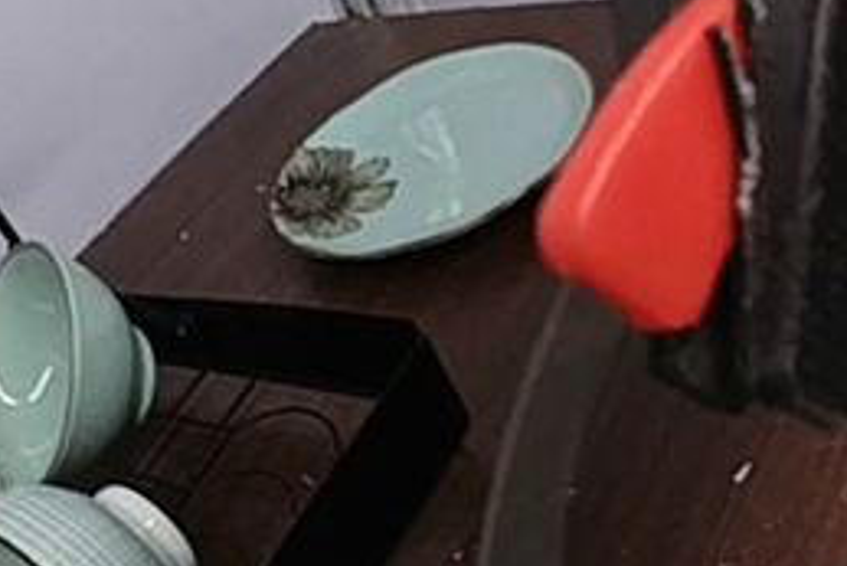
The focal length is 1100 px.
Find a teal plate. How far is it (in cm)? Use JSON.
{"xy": [420, 158], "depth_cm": 63.5}
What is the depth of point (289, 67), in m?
0.830
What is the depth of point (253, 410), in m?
0.495
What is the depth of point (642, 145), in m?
0.085
